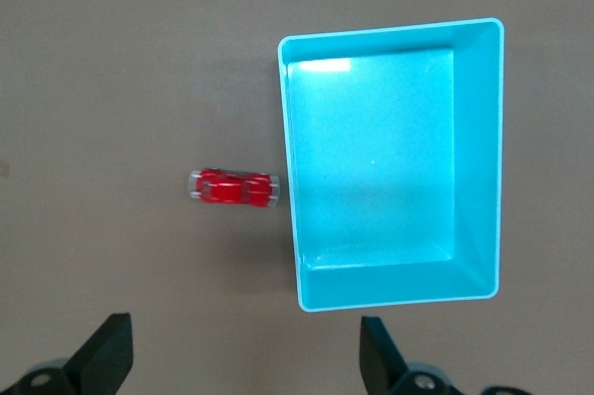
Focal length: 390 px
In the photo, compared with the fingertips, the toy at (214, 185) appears higher.
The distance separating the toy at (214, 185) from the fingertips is 34cm.
